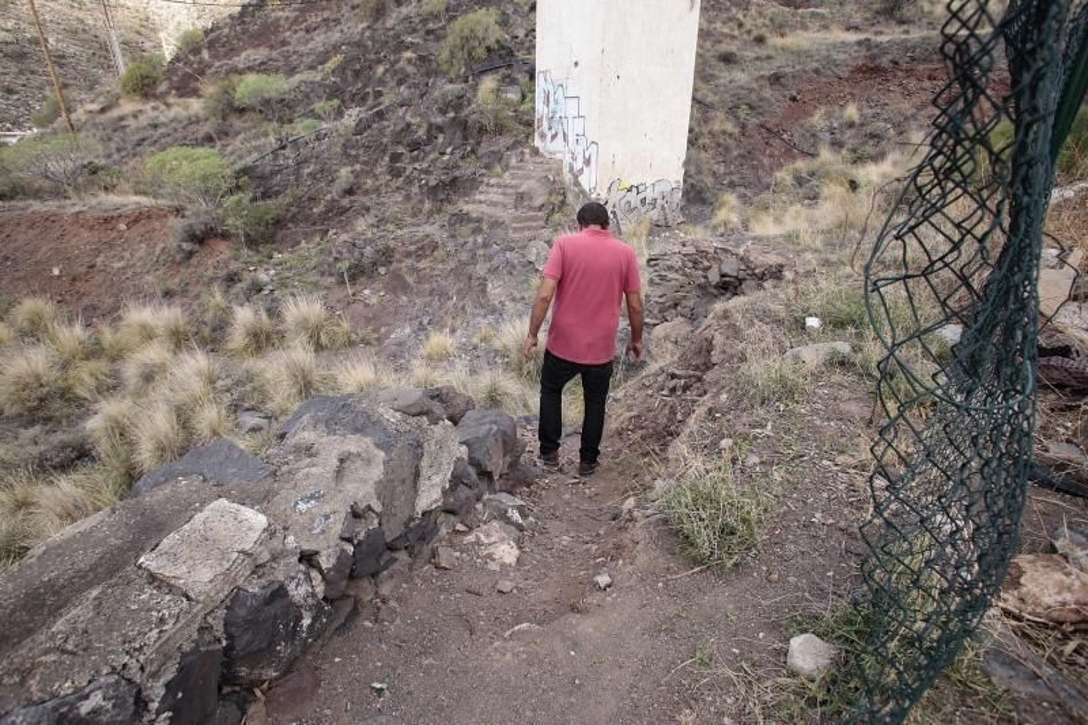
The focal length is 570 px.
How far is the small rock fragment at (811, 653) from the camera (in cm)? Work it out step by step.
Endpoints: (786, 656), (835, 656)
Physical size ≈ 17.2 cm
Size in the image = 835 - 786 = 49 px
Depth = focal length × physical size / size in the image = 570 × 17.2 / 49 = 200.1 cm
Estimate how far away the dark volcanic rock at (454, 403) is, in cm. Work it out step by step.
Endpoints: (427, 389), (458, 423)
Physical size ≈ 32.5 cm
Size in the image = √((458 - 427)² + (423 - 389)²) = 46 px
Depth = focal length × physical size / size in the image = 570 × 32.5 / 46 = 402.7 cm
